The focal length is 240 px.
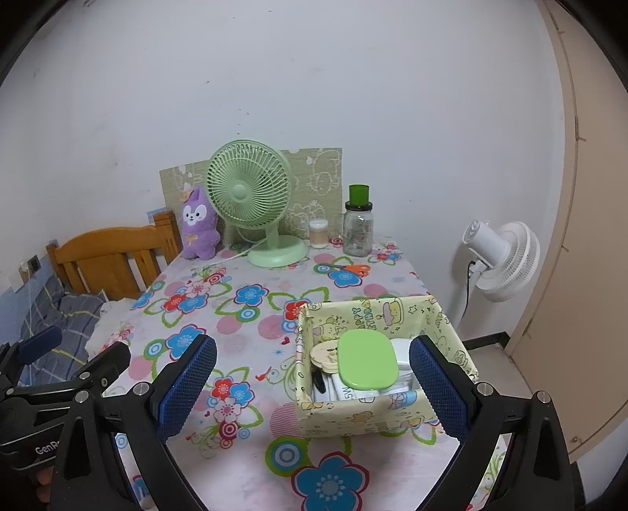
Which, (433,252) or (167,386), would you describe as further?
(433,252)

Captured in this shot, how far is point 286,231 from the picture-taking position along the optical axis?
2.527ft

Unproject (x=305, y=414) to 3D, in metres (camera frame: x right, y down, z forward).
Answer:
(-0.006, 0.132, 0.193)

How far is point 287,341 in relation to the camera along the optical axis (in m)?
0.398

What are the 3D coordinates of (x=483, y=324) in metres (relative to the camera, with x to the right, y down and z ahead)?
(0.942, 0.299, 1.060)

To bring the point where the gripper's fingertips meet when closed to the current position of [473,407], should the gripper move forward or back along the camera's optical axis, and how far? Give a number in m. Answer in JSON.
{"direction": "back", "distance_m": 0.072}

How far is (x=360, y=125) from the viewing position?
23.89 inches

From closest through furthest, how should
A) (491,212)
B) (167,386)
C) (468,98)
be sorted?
1. (167,386)
2. (468,98)
3. (491,212)

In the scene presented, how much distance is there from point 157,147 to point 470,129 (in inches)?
41.22

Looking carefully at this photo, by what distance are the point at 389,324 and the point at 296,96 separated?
635 mm

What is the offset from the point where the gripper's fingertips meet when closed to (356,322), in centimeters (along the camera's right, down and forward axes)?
(6.2, 3.8, 20.5)

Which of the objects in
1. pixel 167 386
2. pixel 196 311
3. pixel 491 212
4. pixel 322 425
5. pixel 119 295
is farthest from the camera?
pixel 119 295

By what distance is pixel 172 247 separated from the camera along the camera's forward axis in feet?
2.421

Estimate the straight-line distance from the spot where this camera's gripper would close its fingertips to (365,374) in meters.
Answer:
0.158

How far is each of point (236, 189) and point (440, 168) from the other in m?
0.631

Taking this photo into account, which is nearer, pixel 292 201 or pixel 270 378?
pixel 270 378

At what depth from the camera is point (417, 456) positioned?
0.205 meters

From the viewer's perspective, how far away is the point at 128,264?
0.799 meters

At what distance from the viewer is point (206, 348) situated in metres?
0.098

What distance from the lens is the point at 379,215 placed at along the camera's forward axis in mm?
745

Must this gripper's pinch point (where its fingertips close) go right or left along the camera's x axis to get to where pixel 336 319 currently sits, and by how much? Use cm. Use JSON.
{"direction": "right", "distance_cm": 3.2}

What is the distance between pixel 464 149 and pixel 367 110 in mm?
359

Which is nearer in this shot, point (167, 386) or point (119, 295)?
point (167, 386)

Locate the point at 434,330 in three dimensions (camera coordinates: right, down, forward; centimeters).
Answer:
(17.0, 8.5, 29.7)

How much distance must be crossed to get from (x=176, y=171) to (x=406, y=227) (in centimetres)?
79.0

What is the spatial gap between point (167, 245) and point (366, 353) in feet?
2.474

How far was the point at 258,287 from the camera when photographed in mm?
543
